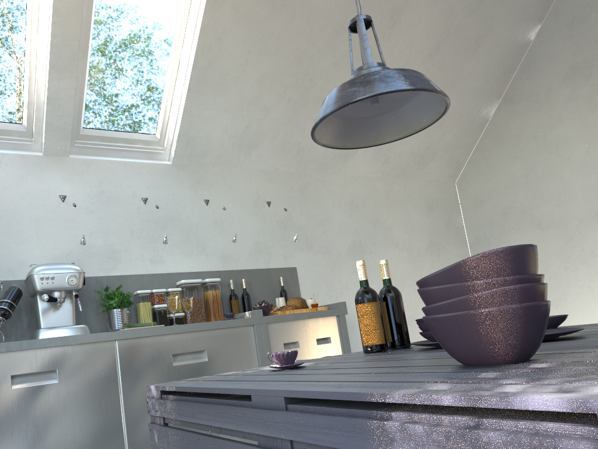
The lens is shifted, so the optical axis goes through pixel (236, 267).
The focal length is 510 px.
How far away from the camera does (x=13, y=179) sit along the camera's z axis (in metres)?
3.48

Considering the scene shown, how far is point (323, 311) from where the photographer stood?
12.5 feet

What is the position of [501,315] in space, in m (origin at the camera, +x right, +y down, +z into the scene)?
(0.46, 0.08, 0.89)

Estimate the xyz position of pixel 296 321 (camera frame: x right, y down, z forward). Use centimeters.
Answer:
(44, 39, 371)

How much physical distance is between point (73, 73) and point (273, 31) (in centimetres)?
149

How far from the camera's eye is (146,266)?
3.82m

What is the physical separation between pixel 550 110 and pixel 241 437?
5129 millimetres

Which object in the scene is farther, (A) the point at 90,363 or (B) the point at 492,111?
(B) the point at 492,111

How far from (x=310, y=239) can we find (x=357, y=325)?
2.96ft

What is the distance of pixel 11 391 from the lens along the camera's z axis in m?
2.73

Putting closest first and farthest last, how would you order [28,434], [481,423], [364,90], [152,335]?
[481,423], [364,90], [28,434], [152,335]

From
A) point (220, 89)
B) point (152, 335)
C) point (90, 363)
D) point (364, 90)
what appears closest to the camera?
point (364, 90)

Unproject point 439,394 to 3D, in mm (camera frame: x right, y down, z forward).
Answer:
(269, 168, 681)

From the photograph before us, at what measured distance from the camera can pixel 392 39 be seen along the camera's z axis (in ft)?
14.0

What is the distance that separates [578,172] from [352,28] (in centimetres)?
405

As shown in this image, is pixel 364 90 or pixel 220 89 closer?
pixel 364 90

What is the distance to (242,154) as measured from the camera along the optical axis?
432 cm

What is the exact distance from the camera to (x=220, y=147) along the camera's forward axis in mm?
4193

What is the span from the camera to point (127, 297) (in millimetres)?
3460

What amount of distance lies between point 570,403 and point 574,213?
5071 mm

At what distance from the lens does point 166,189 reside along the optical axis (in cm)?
402

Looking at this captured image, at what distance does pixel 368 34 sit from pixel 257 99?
1.07 m
